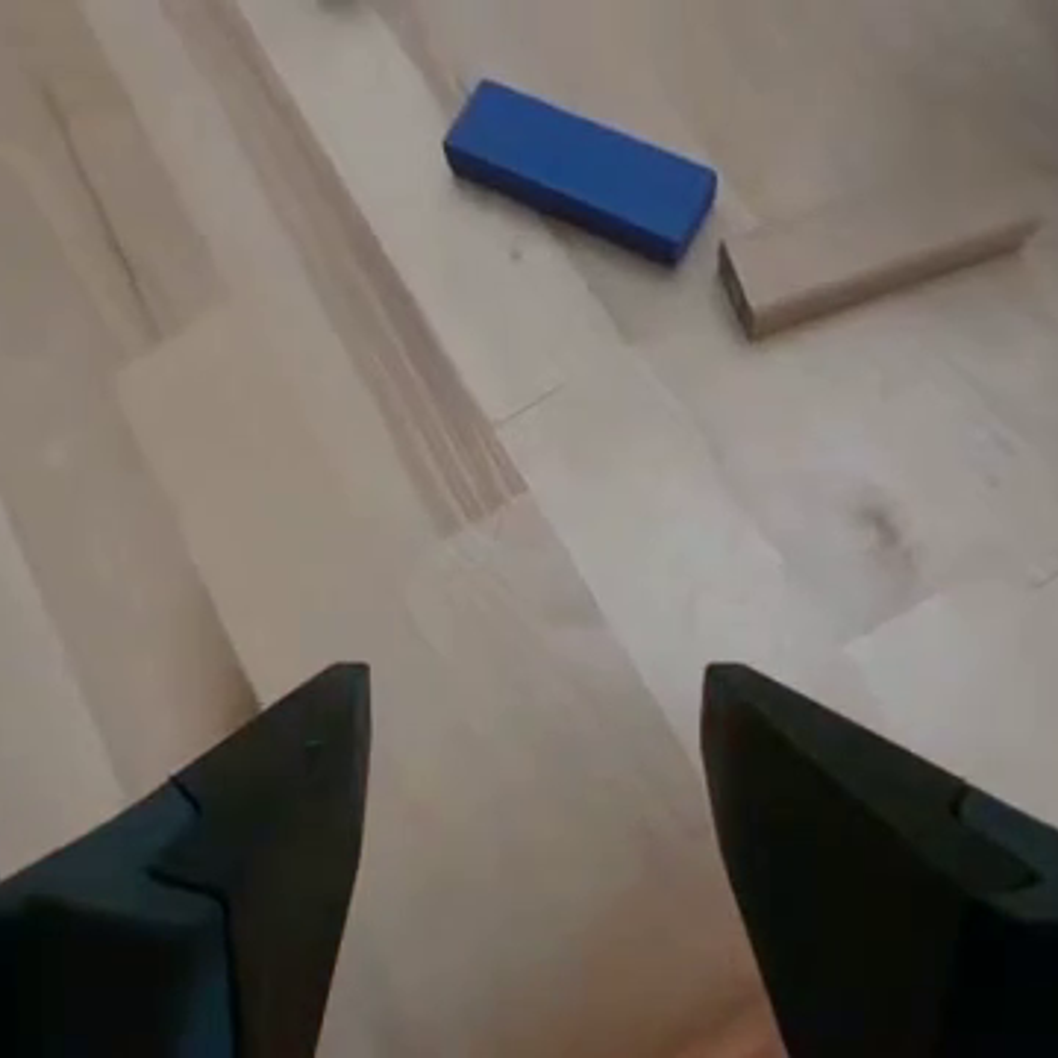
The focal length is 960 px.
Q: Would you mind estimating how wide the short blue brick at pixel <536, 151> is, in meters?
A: approximately 0.027 meters
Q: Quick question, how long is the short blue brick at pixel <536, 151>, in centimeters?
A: approximately 7.7 centimeters
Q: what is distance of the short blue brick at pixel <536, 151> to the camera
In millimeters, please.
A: approximately 269 millimeters
